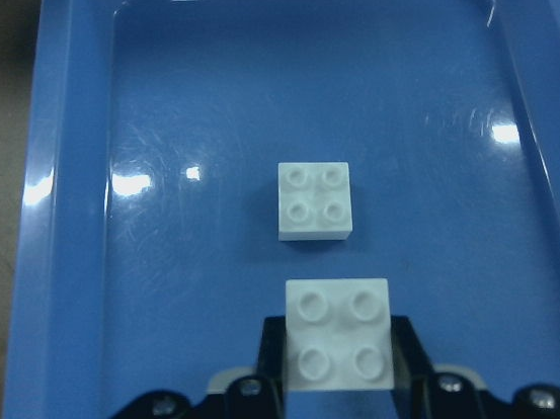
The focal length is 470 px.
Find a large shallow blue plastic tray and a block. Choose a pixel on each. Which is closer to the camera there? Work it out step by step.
Large shallow blue plastic tray: pixel (426, 60), depth ≈ 25.7 cm
Block: pixel (338, 343), depth ≈ 13.9 cm
Depths: 13.9 < 25.7
Closer: block
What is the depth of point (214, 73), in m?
0.25
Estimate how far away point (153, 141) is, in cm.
23.2
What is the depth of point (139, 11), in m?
0.26
